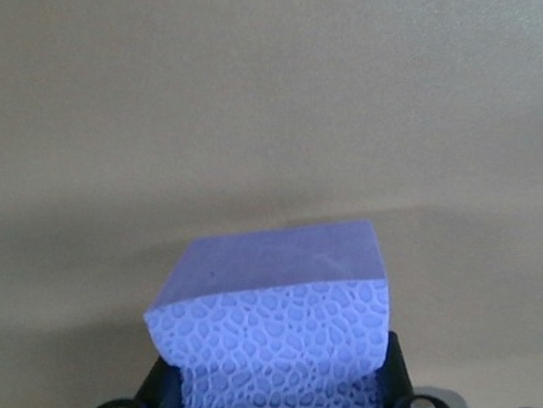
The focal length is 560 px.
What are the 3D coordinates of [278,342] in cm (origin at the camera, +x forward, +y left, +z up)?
(13.5, -0.2, -3.3)

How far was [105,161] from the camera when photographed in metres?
0.239

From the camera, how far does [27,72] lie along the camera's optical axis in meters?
0.236

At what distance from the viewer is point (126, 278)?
0.812 ft

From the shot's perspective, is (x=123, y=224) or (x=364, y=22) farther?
(x=123, y=224)

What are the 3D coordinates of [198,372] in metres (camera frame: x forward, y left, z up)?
(0.138, 0.017, -0.040)

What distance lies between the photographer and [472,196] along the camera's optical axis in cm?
22.8

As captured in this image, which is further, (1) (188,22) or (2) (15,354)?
(2) (15,354)

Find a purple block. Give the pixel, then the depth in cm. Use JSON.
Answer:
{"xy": [274, 362], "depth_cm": 13.6}

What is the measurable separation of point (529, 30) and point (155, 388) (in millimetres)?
191

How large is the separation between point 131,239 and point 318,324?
13.2cm

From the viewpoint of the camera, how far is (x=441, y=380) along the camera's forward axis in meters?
0.244

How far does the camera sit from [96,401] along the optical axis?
26.0 cm

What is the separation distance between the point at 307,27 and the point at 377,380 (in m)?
0.144

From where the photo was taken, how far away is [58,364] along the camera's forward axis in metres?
0.259

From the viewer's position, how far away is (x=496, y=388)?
0.794 feet

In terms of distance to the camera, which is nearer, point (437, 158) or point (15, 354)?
point (437, 158)

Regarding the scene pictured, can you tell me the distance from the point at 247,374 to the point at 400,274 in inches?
4.64
